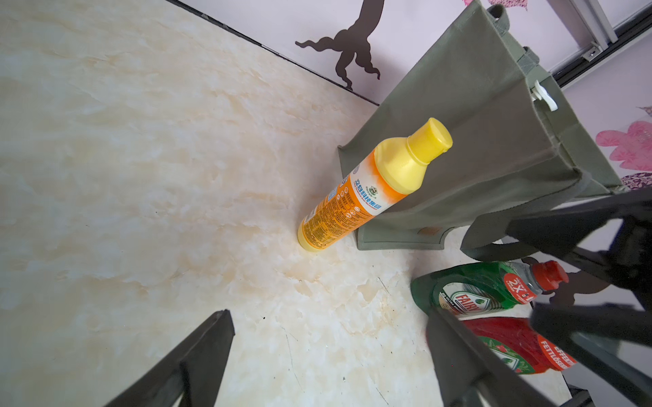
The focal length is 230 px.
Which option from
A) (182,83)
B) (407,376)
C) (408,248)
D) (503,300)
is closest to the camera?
(503,300)

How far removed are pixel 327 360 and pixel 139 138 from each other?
14.12 inches

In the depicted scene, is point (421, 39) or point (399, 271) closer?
point (399, 271)

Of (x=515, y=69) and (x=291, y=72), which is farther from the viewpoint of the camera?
(x=291, y=72)

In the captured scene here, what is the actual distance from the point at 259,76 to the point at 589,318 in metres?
0.519

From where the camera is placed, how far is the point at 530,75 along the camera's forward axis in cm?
37.8

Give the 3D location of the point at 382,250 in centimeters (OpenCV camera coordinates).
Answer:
(9.9, 9.5, 42.1)

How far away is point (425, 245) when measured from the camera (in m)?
0.485

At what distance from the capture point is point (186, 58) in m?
0.386

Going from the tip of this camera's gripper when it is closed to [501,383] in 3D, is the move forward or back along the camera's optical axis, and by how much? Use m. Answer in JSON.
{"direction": "back", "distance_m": 0.037}

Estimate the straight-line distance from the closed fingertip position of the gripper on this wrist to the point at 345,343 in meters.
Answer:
0.258

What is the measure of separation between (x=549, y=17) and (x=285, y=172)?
2.557ft

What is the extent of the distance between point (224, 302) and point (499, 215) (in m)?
0.342

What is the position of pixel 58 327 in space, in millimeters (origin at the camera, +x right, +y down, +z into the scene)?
(-231, 106, 194)

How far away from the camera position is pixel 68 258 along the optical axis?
0.702 ft

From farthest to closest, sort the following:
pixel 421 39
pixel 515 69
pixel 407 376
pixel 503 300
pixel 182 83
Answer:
pixel 421 39
pixel 182 83
pixel 407 376
pixel 503 300
pixel 515 69

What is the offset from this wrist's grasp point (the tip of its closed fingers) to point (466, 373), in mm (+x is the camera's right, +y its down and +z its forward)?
(43, 2, -24)

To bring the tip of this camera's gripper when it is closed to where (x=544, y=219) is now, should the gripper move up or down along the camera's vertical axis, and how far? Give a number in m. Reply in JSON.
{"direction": "up", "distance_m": 0.034}

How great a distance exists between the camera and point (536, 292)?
0.287 metres

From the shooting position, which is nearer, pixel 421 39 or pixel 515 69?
pixel 515 69

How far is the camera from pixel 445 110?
304mm

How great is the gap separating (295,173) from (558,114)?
0.437 meters

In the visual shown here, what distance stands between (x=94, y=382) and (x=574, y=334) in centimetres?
33.1

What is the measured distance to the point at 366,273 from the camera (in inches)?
14.93

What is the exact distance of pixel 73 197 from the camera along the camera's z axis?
23.5cm

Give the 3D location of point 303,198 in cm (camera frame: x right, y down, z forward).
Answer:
(-4.2, 0.5, 38.1)

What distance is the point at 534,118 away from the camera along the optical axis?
0.713 ft
